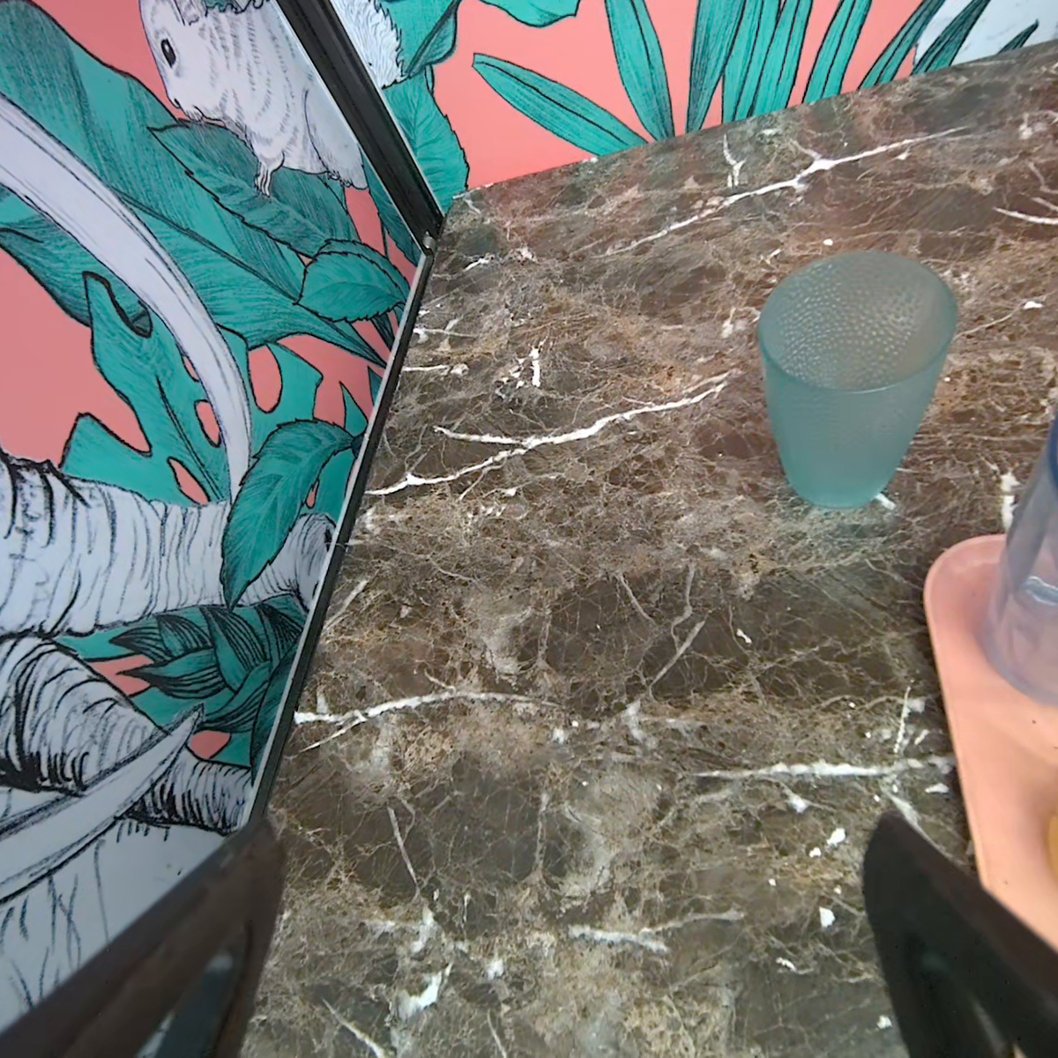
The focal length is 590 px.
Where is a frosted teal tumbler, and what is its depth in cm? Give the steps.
Location: (857, 321)
Endpoints: (761, 349), (928, 403)
Span in the image = √((928 − 761)² + (403 − 349)²) = 176 px
Actual span ≈ 7.4 cm
Distance from the camera = focal length × actual span / span in the image = 590 × 7.4 / 176 = 24.8 cm
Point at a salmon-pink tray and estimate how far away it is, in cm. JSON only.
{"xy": [1027, 751], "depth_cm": 26.1}
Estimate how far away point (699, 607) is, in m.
0.34
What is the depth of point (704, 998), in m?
0.26
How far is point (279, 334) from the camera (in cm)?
47.3
